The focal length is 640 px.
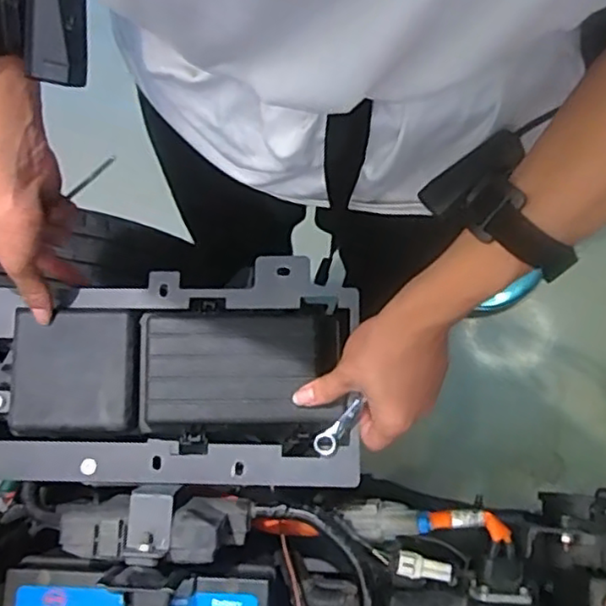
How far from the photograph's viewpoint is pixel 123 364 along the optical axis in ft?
1.62

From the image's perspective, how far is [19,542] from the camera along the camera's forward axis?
1.735 feet

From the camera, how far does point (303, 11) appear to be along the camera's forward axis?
28.9 cm

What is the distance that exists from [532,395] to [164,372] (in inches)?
39.09

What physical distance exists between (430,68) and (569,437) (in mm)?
1177

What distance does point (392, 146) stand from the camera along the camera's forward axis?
430 mm

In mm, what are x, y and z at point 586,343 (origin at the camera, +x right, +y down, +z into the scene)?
(583, 84, 1353)

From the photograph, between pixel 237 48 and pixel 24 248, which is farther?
pixel 24 248

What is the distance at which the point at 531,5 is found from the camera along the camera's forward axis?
0.24m

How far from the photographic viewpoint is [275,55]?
0.34m

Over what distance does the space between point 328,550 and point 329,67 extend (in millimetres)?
475

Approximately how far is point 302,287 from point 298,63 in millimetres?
214

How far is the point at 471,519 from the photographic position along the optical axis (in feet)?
1.70

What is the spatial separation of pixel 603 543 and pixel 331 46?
454 mm

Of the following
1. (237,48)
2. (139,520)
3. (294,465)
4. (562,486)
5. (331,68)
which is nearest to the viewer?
(331,68)

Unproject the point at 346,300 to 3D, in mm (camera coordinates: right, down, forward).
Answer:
(34, -2, 509)

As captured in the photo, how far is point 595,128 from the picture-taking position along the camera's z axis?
0.35 m

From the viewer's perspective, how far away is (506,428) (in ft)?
4.21

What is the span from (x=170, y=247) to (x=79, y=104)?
0.32 m

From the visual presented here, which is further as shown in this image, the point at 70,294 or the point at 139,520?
the point at 70,294

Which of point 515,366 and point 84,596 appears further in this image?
point 515,366

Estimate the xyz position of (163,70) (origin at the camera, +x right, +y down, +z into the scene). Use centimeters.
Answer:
(-9.5, -15.7, 43.8)

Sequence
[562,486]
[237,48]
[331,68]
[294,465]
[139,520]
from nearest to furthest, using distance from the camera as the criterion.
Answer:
[331,68]
[237,48]
[139,520]
[294,465]
[562,486]
